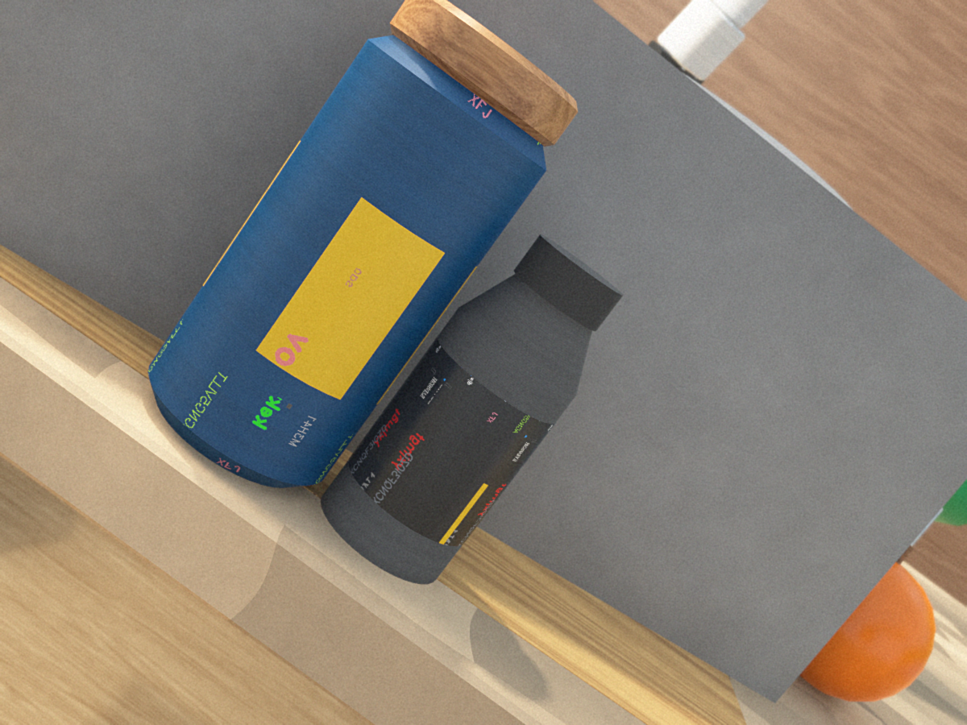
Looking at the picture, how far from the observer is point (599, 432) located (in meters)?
0.40

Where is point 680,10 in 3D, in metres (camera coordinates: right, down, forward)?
(0.513, -0.918, 2.903)

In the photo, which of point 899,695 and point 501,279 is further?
point 899,695

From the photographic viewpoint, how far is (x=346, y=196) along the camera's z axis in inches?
11.45

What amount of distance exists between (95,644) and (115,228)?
154.0 cm

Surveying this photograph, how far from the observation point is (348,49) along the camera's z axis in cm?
34.8

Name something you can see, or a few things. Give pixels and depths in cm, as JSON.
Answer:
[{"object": "bottle", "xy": [470, 415], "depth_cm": 31.1}]

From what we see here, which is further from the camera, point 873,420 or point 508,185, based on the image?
point 873,420

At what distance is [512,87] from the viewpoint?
0.29 m

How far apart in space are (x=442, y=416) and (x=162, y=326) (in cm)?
11.2

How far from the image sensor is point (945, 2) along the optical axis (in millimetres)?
2787

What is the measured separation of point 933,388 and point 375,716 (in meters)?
0.24

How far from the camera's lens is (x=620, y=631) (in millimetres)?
408

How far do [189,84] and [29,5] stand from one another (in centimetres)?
5.0

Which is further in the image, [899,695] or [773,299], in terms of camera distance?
[899,695]

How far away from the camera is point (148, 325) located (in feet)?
1.20

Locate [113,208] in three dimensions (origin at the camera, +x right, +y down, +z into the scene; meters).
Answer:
(-0.117, -0.049, 0.352)

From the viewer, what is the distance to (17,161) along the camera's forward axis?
34.3 cm
